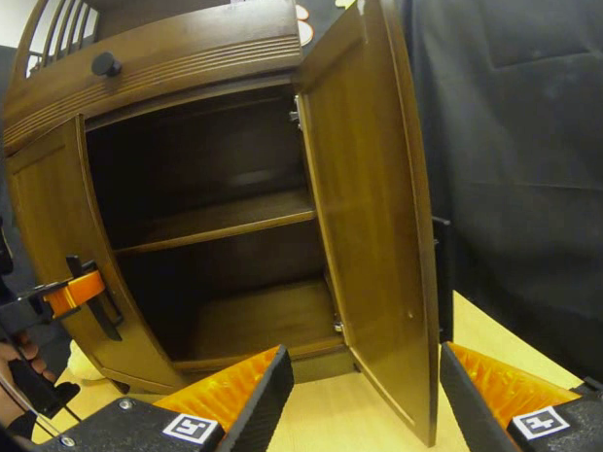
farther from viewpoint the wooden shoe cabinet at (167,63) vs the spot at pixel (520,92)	spot at pixel (520,92)
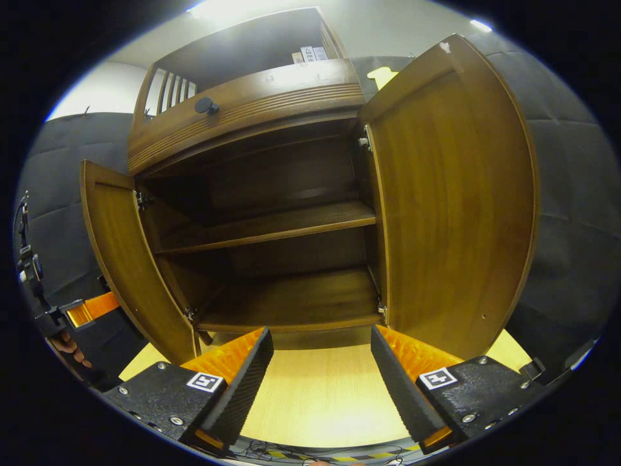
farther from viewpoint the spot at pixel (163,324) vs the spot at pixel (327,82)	spot at pixel (163,324)
